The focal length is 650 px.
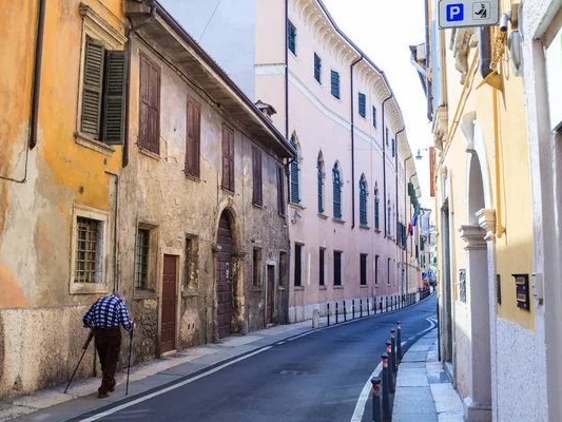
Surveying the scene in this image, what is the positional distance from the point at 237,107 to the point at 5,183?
407 inches

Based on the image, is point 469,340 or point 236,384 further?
point 236,384

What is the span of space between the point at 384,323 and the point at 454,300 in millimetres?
15297

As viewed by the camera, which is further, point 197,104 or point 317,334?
point 317,334

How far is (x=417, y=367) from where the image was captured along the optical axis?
1311 centimetres

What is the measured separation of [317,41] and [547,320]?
28.8 m

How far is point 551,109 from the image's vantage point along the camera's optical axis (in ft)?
13.0

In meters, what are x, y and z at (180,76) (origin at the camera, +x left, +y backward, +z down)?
(2.41, -15.66, -3.23)

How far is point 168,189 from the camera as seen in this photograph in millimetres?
14535

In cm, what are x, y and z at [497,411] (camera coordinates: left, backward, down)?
(-204, -611, 189)

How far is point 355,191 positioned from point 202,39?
42.8ft

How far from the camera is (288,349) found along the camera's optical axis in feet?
52.9

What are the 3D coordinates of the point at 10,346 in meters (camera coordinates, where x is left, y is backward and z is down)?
(3.78, -9.10, 1.89)

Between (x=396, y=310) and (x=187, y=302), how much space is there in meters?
23.6

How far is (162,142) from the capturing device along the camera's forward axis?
14474mm

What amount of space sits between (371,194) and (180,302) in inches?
992

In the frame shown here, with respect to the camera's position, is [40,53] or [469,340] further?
[40,53]

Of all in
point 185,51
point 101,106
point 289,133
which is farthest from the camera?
point 289,133

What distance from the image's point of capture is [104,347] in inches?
387

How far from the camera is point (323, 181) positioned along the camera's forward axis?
31.6 metres

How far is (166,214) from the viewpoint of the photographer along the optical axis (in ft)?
47.2

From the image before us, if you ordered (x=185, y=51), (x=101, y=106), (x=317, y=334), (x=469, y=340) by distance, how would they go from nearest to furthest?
(x=469, y=340), (x=101, y=106), (x=185, y=51), (x=317, y=334)

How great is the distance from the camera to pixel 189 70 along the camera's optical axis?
16.0m
